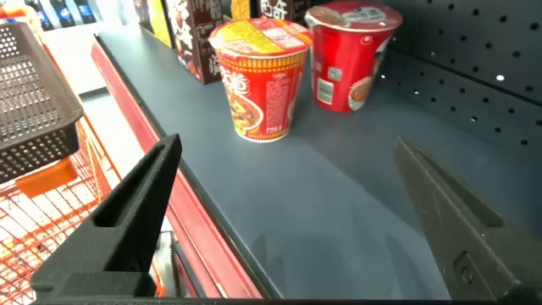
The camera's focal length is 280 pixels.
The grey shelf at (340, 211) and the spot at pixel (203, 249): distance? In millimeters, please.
That's roughly 129 millimeters.
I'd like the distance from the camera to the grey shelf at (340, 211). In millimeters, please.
About 252 millimeters.
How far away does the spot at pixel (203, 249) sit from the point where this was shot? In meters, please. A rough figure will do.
0.25 meters or so.
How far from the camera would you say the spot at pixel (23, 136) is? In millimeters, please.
Looks like 403 millimeters.
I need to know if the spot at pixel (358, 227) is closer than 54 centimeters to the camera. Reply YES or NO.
YES
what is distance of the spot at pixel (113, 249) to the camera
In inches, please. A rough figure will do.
Roughly 3 inches.
